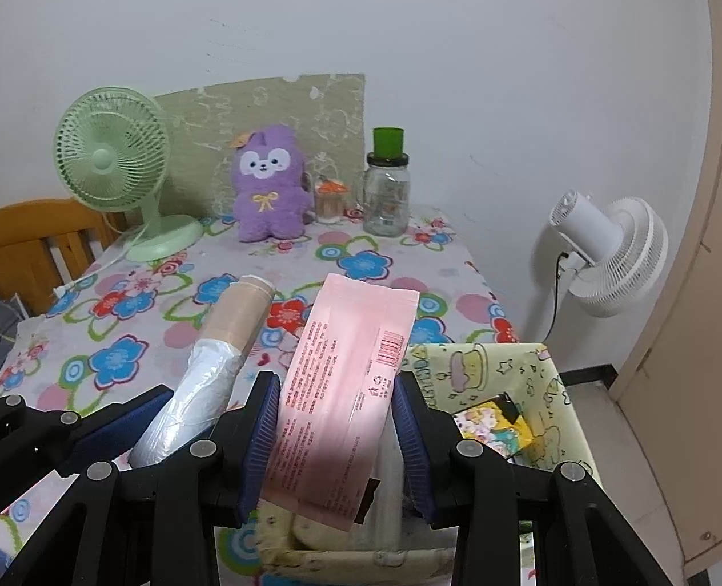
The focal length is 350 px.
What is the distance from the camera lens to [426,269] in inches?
21.08

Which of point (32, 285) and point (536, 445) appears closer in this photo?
point (536, 445)

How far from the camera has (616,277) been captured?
1.904 ft

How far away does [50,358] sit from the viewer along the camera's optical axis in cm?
34.2

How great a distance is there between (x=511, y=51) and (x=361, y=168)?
0.424 m

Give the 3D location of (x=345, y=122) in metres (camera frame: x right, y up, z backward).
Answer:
(-0.027, 0.338, -0.639)

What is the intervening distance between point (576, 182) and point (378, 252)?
57.3 cm

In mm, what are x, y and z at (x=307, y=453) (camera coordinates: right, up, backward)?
(-17, -54, -108)

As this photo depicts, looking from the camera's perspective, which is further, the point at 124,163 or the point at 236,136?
the point at 236,136

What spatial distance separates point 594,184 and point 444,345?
787mm

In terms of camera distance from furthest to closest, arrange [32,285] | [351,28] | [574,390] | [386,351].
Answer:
1. [574,390]
2. [32,285]
3. [351,28]
4. [386,351]

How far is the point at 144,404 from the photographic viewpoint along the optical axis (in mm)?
110

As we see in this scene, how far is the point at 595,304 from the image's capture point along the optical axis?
0.633 metres

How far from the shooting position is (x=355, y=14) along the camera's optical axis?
51.0cm

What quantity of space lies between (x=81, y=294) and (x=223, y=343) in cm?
54.6

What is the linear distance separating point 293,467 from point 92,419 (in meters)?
0.074

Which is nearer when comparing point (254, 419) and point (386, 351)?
point (254, 419)

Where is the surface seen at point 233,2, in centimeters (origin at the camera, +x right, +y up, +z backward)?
(-22.8, 55.6, -46.6)

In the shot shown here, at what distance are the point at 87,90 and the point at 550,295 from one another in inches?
51.38

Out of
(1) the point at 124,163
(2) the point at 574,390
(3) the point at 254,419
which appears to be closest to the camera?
(3) the point at 254,419

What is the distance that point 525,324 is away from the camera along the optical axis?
0.980 meters

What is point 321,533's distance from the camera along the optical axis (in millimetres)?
162

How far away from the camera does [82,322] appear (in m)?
0.412
